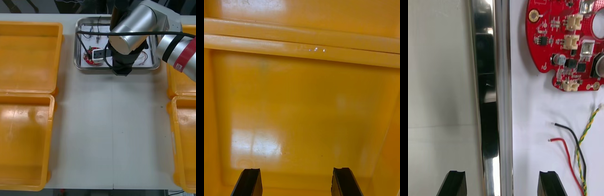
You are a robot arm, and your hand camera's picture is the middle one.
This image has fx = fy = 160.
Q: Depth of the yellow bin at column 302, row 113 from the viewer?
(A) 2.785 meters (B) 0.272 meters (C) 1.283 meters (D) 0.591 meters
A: (B) 0.272 meters
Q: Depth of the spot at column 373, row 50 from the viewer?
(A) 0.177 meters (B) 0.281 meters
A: (A) 0.177 meters
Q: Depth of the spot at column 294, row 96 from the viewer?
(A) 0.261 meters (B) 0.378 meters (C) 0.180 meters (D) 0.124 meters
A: (A) 0.261 meters
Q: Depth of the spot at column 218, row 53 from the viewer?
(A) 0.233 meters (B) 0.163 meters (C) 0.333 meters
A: (A) 0.233 meters
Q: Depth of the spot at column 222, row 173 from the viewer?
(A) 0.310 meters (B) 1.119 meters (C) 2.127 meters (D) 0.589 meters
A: (A) 0.310 meters
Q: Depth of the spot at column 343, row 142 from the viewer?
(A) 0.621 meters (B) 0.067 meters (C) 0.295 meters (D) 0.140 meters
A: (C) 0.295 meters
